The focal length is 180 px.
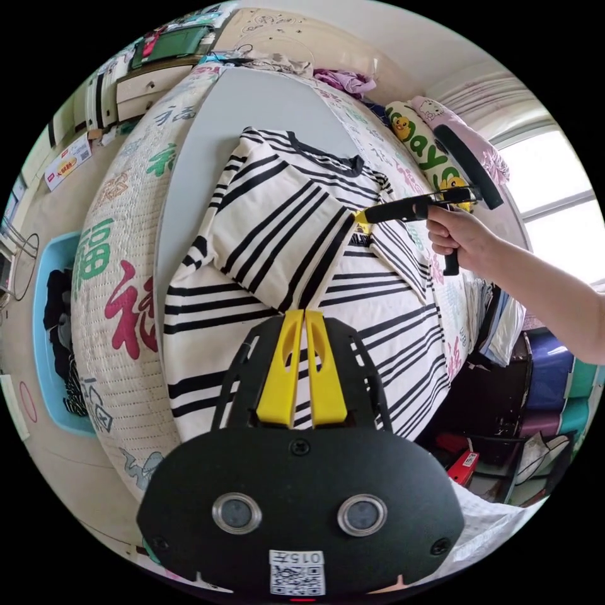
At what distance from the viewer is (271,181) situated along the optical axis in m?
0.20

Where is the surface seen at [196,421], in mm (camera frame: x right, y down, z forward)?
(-92, 97, 116)

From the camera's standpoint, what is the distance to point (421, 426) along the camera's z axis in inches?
10.19

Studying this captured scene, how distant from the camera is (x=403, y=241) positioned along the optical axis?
0.32m

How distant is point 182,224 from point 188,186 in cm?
5.7

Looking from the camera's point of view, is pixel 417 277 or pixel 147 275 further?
pixel 417 277

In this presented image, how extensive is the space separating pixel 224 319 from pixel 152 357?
82mm

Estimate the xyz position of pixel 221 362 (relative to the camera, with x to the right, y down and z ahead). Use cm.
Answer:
(-7.3, 4.7, 14.1)

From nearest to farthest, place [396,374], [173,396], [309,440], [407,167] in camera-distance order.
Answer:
[309,440] → [173,396] → [396,374] → [407,167]

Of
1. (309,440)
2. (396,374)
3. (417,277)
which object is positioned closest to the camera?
(309,440)

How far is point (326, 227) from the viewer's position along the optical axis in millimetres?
221

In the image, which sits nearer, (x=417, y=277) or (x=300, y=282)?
(x=300, y=282)

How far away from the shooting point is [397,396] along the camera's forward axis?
0.23 metres

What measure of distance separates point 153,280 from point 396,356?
1.057 ft

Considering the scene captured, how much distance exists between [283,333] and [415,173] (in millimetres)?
983

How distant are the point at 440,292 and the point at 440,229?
0.31m

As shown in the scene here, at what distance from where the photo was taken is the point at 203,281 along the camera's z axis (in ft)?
0.48

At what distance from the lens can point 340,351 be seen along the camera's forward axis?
88 millimetres

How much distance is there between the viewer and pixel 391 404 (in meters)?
0.22

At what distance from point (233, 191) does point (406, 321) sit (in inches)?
12.46

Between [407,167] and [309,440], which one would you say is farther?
[407,167]

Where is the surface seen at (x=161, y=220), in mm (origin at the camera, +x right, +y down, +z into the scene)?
(-151, -92, 136)

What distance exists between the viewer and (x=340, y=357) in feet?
0.28
